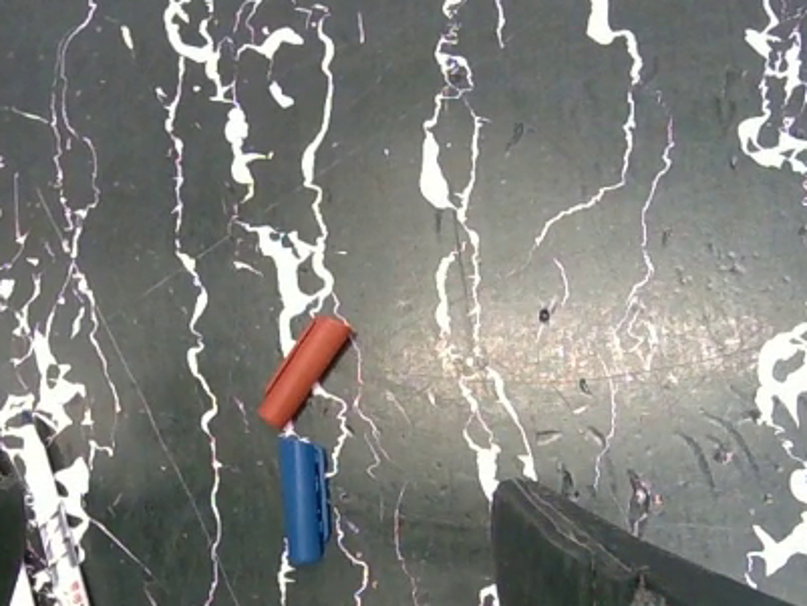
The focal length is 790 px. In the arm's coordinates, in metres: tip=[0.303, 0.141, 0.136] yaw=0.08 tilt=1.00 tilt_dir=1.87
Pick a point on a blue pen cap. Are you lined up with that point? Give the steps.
Blue pen cap: at (304, 462)
Where the gripper would land if lowered vertically: (382, 484)
Offset right in the image ~ -0.023 m
Offset up in the image ~ 0.008 m
Image right, in the arm's axes = (cos(yaw), sin(yaw)) = (cos(0.08), sin(0.08)) = (0.997, 0.080)
Image up, in the arm's axes = (-sin(yaw), cos(yaw)) = (-0.080, 0.997)
Move = offset right * image right + offset up * image up = -0.023 * (0.997, 0.080) + 0.008 * (-0.080, 0.997) = (-0.024, 0.006) m
Goal = tip + move = (0.303, 0.141) + (-0.024, 0.006) = (0.279, 0.147) m
Length of the move = sqrt((-0.024)**2 + 0.006**2) = 0.025 m
Lined up (within 0.02 m)? 0.025 >= 0.02, so no
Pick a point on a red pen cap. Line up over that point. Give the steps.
Red pen cap: at (312, 355)
Where the gripper would land if lowered vertically: (382, 484)
Offset right in the image ~ -0.021 m
Offset up in the image ~ 0.043 m
Image right, in the arm's axes = (cos(yaw), sin(yaw)) = (cos(0.08), sin(0.08)) = (0.997, 0.080)
Image up, in the arm's axes = (-sin(yaw), cos(yaw)) = (-0.080, 0.997)
Move = offset right * image right + offset up * image up = -0.021 * (0.997, 0.080) + 0.043 * (-0.080, 0.997) = (-0.024, 0.041) m
Goal = tip + move = (0.303, 0.141) + (-0.024, 0.041) = (0.279, 0.182) m
Length of the move = sqrt((-0.024)**2 + 0.041**2) = 0.048 m
Lined up already (within 0.02 m)? 0.048 >= 0.02, so no
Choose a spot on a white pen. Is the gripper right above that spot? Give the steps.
White pen: at (45, 502)
Where the gripper would land if lowered vertically: (382, 484)
Offset right in the image ~ -0.124 m
Offset up in the image ~ -0.007 m
Image right, in the arm's axes = (cos(yaw), sin(yaw)) = (cos(0.08), sin(0.08)) = (0.997, 0.080)
Image up, in the arm's axes = (-sin(yaw), cos(yaw)) = (-0.080, 0.997)
Move = offset right * image right + offset up * image up = -0.124 * (0.997, 0.080) + (-0.007) * (-0.080, 0.997) = (-0.123, -0.017) m
Goal = tip + move = (0.303, 0.141) + (-0.123, -0.017) = (0.180, 0.124) m
Length of the move = sqrt((-0.123)**2 + (-0.017)**2) = 0.124 m
Lined up (within 0.02 m)? 0.124 >= 0.02, so no
